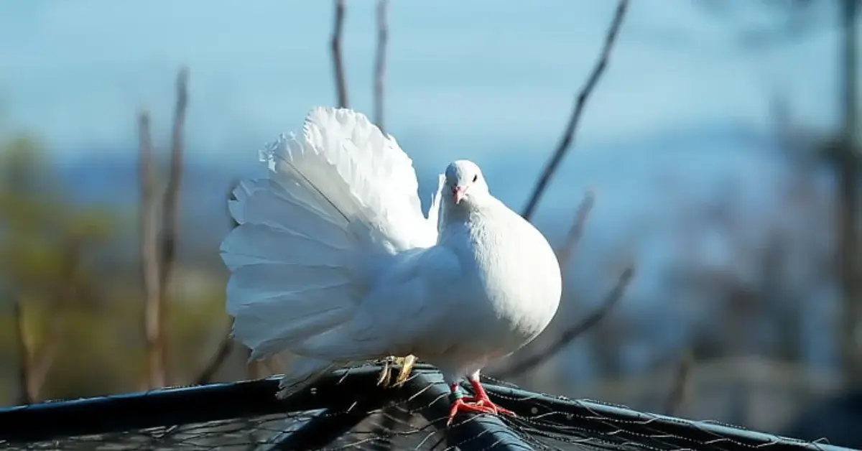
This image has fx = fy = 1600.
Depth estimate for the thin twig at [169, 222], please. Tell me briefly.
It's roughly 5.5 ft from the lens.
If I'm looking through this camera, how far away is the point at [307, 306]? Tell me briefly.
Maybe 4.3 ft.
Quick sanity check: the bare branch at [148, 251] more than 10 ft out from the camera? True or false?
False.
Need depth of the point at [408, 189] from the camera. Tell me briefly.
Somewhere near 4.7 ft.
